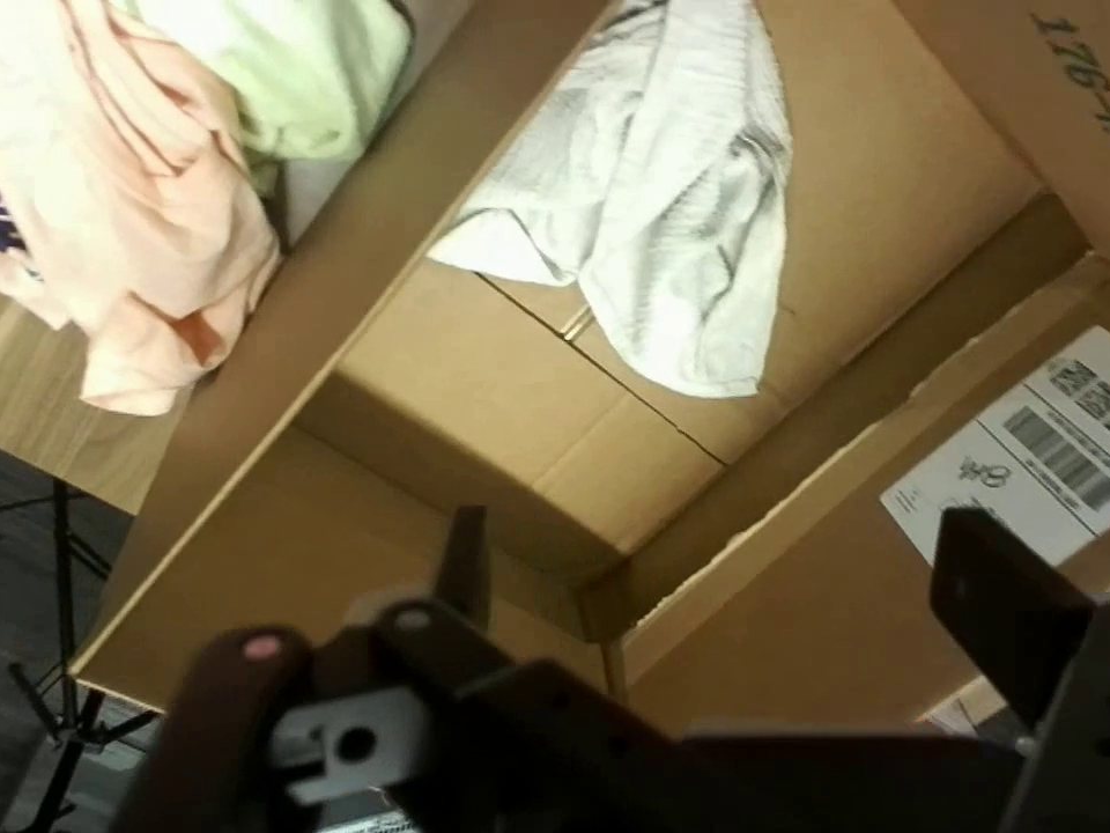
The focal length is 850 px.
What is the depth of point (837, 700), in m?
0.477
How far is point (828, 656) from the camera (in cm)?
49.6
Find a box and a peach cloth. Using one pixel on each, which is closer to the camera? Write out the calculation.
Box: at (421, 391), depth: about 59.5 cm
Peach cloth: at (103, 113), depth: about 42.3 cm
Depths: 42.3 < 59.5
Closer to the camera: peach cloth
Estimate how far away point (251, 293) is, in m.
0.507
